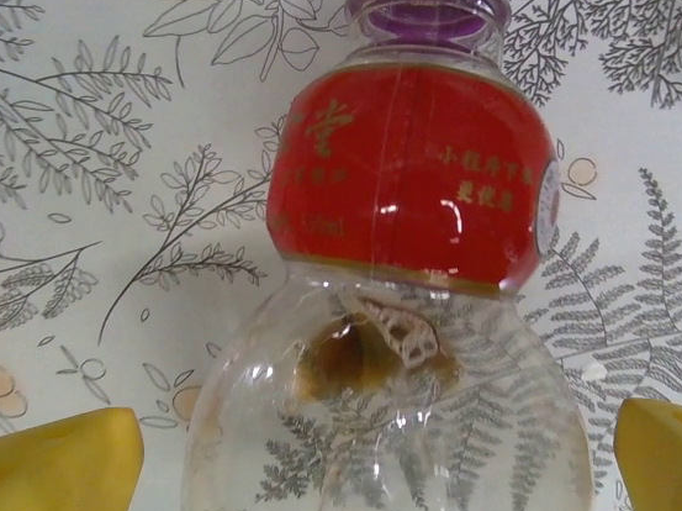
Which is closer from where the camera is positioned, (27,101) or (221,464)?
(27,101)

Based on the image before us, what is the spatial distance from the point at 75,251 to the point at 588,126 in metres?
0.139

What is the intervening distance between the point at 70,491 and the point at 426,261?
0.219ft

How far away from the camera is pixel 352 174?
76 mm

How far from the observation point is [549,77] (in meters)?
0.116

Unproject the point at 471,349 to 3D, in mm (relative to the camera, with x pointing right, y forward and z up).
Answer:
(37, 133, -26)

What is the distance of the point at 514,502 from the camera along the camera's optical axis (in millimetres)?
146

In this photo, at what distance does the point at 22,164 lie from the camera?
128 mm

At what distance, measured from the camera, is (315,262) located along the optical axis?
0.272 ft

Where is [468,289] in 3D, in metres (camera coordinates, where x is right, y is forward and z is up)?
(0.021, 0.079, -0.006)

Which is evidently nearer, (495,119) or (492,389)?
(495,119)

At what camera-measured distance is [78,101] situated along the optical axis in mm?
123

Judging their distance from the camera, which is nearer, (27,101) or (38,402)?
(27,101)

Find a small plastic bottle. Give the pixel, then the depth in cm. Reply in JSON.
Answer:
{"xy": [411, 189], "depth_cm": 7.4}

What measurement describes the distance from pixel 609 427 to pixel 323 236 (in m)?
0.115

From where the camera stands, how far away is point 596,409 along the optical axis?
13.7 cm

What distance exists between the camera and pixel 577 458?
5.54 inches

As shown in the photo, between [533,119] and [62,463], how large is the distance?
94 mm
